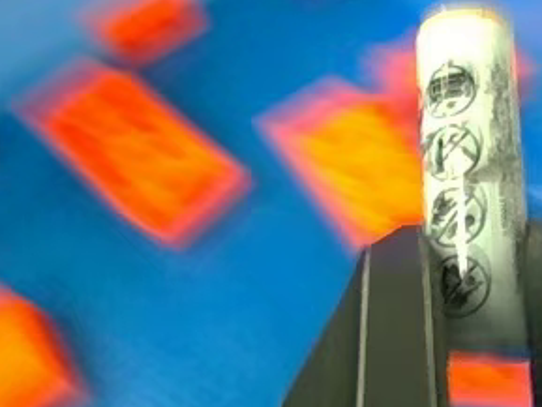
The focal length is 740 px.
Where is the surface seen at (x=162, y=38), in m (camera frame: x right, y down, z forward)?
(-0.036, -0.056, 0.256)

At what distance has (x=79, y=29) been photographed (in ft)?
0.872

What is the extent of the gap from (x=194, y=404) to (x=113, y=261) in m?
0.049

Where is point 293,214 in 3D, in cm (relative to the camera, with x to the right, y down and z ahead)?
(0.7, 0.3, 21.1)

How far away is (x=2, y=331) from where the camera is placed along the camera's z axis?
0.211m

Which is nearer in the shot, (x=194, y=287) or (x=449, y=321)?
(x=449, y=321)

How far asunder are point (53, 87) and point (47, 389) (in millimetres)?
103

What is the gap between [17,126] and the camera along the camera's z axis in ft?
0.816

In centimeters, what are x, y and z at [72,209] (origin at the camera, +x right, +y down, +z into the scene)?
(-5.8, 0.2, 22.8)

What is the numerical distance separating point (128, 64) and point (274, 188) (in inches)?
2.91

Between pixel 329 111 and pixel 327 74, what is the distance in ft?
0.049

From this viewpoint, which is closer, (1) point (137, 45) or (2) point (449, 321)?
(2) point (449, 321)

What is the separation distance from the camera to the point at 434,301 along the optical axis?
0.246 ft

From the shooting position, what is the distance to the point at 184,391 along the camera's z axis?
0.639 feet

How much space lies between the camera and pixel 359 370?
68 mm

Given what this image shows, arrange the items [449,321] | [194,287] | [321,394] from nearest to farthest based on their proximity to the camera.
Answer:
[321,394] → [449,321] → [194,287]

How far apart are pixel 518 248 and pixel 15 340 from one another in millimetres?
156

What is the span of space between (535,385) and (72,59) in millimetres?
216

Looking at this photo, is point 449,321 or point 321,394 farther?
point 449,321

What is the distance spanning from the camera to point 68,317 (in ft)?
0.693

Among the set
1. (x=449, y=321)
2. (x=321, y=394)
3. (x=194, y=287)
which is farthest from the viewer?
(x=194, y=287)

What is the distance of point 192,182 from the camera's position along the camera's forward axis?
22.3 centimetres

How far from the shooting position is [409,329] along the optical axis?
0.231 feet
